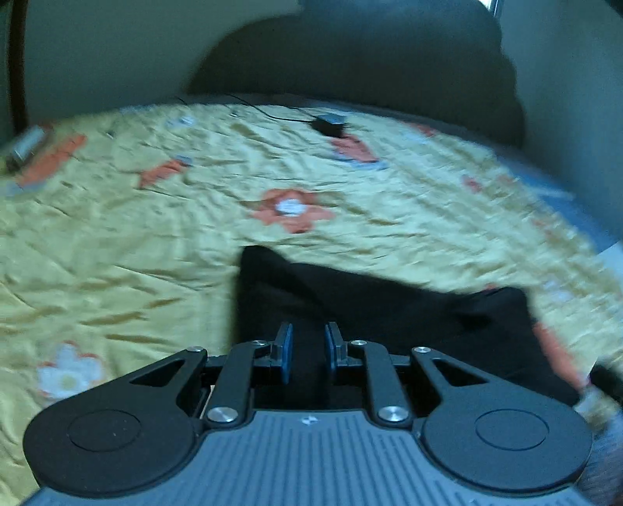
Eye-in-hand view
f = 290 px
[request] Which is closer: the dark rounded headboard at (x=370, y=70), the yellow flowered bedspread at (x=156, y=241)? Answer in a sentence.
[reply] Looking at the dark rounded headboard at (x=370, y=70) and the yellow flowered bedspread at (x=156, y=241), what sits nearer the lens is the yellow flowered bedspread.
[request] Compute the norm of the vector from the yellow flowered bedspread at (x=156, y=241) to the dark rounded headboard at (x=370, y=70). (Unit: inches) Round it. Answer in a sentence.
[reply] The direct distance between the yellow flowered bedspread at (x=156, y=241) and the dark rounded headboard at (x=370, y=70) works out to 46 inches.
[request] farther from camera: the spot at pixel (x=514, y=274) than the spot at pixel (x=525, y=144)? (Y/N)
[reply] N
